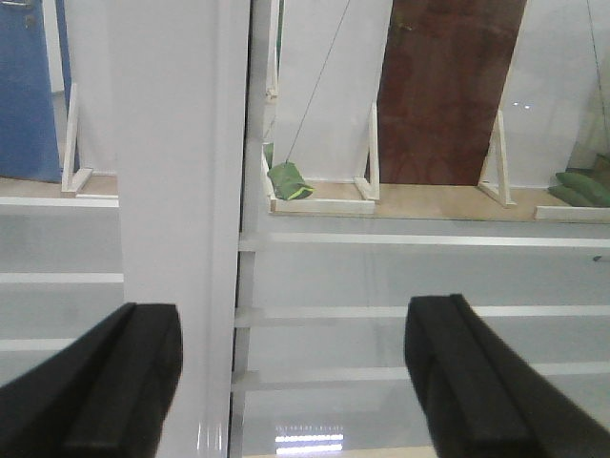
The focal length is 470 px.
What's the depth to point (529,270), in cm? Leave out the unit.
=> 38.6
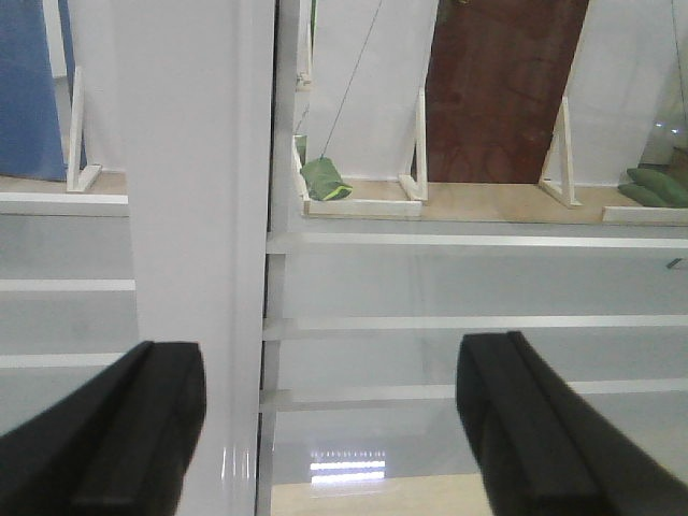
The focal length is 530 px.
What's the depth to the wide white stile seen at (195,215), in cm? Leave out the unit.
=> 31.0
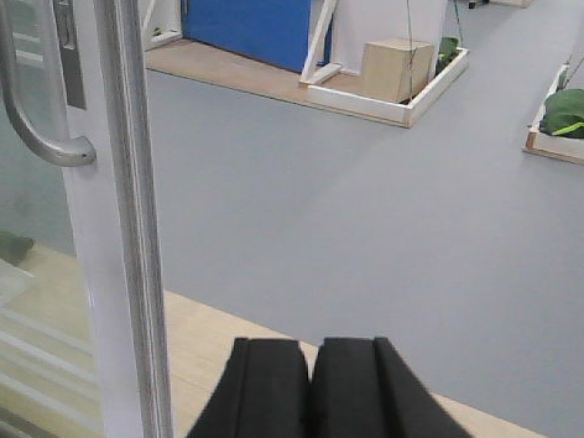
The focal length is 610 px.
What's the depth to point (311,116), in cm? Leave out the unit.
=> 284.0
